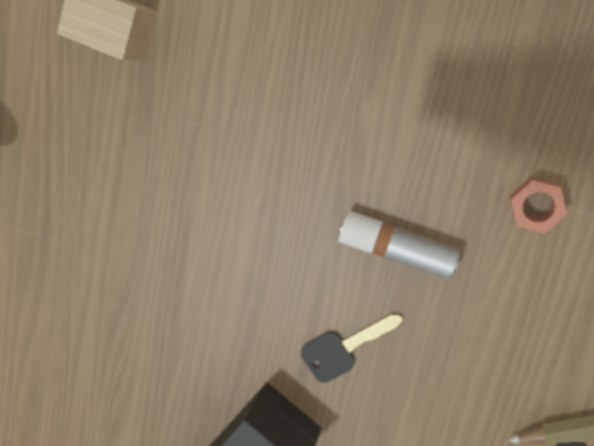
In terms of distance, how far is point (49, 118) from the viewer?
1.094ft

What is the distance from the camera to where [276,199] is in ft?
1.04

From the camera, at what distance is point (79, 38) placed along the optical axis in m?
0.30

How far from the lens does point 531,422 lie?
31.6 cm

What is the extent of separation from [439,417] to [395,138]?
0.13 meters

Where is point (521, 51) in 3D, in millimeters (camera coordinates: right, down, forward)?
(88, -67, 285)

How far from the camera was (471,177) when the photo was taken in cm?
29.9

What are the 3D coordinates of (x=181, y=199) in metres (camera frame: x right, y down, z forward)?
(-0.054, -0.011, 0.328)

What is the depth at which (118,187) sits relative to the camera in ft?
1.09

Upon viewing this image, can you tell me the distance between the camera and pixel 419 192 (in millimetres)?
305

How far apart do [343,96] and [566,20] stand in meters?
0.09

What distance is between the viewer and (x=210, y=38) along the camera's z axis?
12.19 inches

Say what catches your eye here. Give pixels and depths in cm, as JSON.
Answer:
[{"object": "key", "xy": [339, 349], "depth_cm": 32.4}, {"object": "battery", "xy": [399, 246], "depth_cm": 29.7}, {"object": "nut", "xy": [545, 219], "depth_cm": 28.8}]

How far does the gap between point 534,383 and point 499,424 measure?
2.5cm
